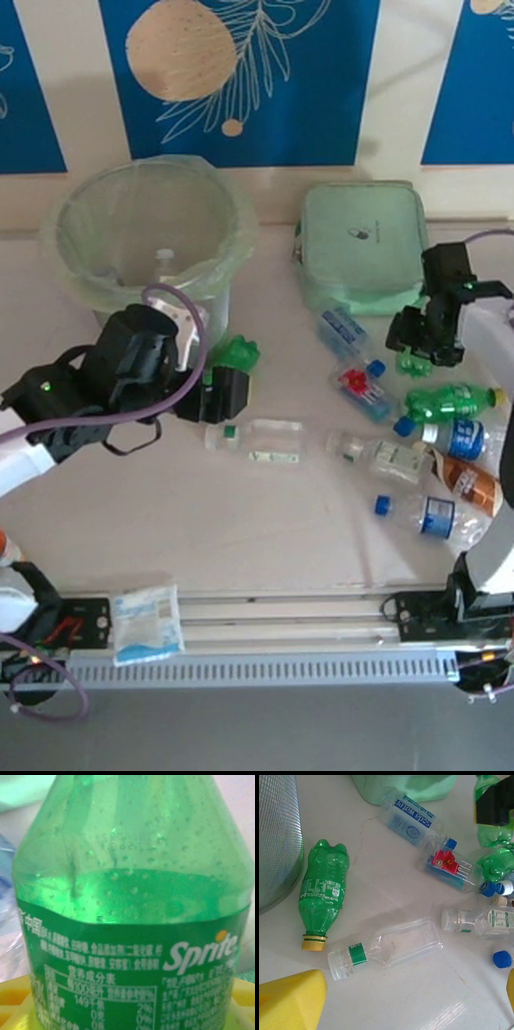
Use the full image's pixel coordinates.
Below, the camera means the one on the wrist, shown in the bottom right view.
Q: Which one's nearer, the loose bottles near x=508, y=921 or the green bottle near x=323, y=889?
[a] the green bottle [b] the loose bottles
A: a
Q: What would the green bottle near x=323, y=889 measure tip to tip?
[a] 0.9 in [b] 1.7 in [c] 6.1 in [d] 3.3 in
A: c
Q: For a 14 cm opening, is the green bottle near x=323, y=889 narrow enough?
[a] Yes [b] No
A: a
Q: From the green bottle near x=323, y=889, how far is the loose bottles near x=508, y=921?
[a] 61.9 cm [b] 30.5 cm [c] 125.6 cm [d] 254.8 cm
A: b
